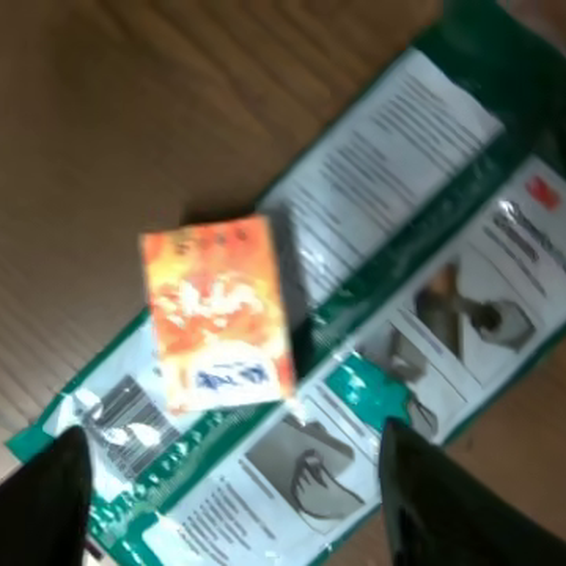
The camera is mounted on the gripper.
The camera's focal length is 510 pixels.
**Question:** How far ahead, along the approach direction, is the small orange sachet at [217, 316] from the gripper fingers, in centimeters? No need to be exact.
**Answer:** approx. 11 cm

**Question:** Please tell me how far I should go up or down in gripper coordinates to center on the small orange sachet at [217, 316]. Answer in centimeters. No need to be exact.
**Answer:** down 3 cm

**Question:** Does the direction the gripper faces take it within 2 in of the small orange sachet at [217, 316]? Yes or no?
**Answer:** yes

